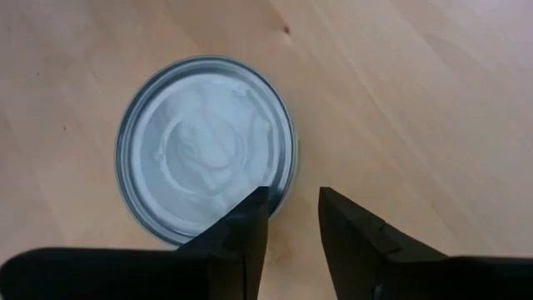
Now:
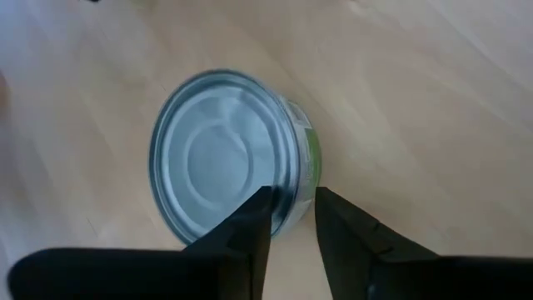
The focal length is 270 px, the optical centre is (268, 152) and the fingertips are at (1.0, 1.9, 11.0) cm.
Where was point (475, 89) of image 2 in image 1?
[367, 128]
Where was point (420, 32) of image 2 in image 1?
[332, 73]
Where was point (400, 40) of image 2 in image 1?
[318, 75]
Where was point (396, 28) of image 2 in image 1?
[315, 65]
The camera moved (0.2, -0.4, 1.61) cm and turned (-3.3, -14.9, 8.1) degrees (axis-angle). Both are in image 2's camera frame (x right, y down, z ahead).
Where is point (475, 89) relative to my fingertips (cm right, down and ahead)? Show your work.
Match in image 1: (367, 128)
Lens distortion: small, but the point shifts too little to triangulate reliably
Depth ≈ 9.8 cm
Right of the camera = (x − centre x) × depth / focal length = (475 − 268) × 9.8 / 270 = 7.5 cm
Down from the camera = (y − centre y) × depth / focal length = (89 − 152) × 9.8 / 270 = -2.3 cm
From the fingertips = (right, down, depth) − fingertips = (7.5, -2.3, 9.8) − (1.0, 1.9, 11.0) = (6.5, -4.2, -1.2) cm
Is that point where the fingertips would close? no
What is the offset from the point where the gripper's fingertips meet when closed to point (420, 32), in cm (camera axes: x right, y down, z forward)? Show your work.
Match in image 1: (332, 73)
Lens distortion: small, but the point shifts too little to triangulate reliably
Depth ≈ 10.5 cm
Right of the camera = (x − centre x) × depth / focal length = (420 − 268) × 10.5 / 270 = 5.9 cm
Down from the camera = (y − centre y) × depth / focal length = (32 − 152) × 10.5 / 270 = -4.7 cm
From the fingertips = (right, down, depth) − fingertips = (5.9, -4.7, 10.5) − (1.0, 1.9, 11.0) = (4.9, -6.6, -0.5) cm
Is that point where the fingertips would close? no
